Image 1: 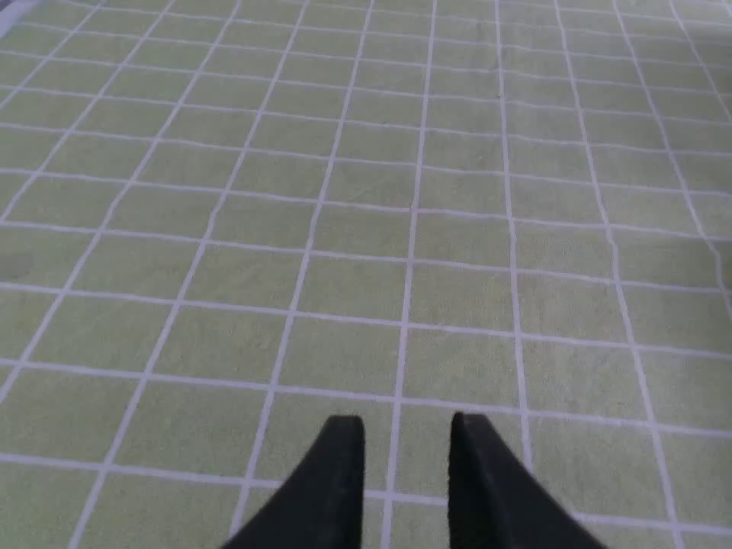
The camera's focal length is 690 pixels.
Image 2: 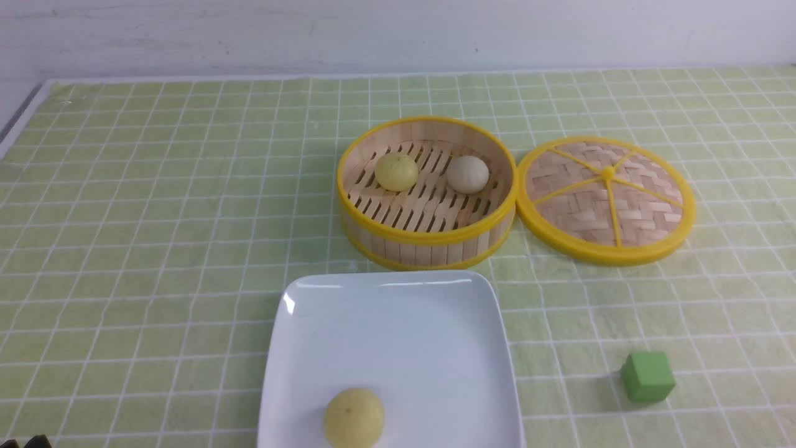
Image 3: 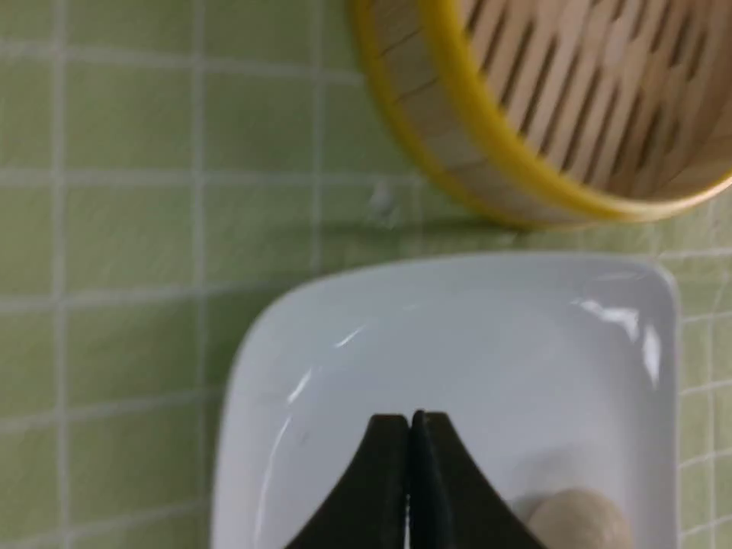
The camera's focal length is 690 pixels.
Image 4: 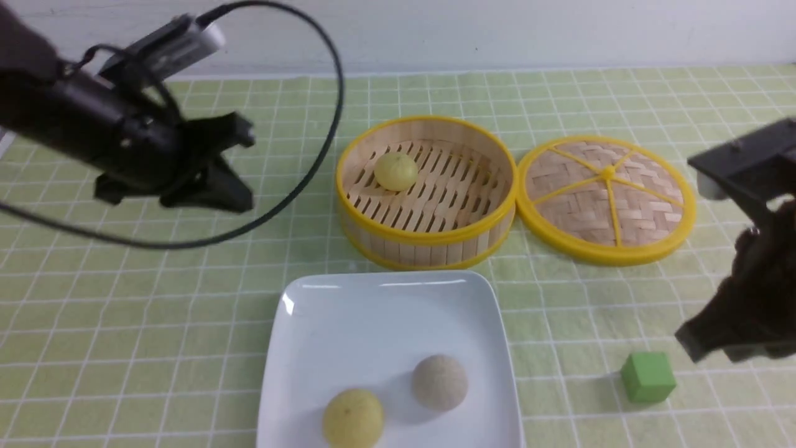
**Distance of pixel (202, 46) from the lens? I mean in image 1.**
The distance from the camera to pixel (202, 46) is 49.0 centimetres.

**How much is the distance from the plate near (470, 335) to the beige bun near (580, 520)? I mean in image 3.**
Measured in 3D, the distance from the plate near (470, 335) to the beige bun near (580, 520) is 9.8 centimetres.

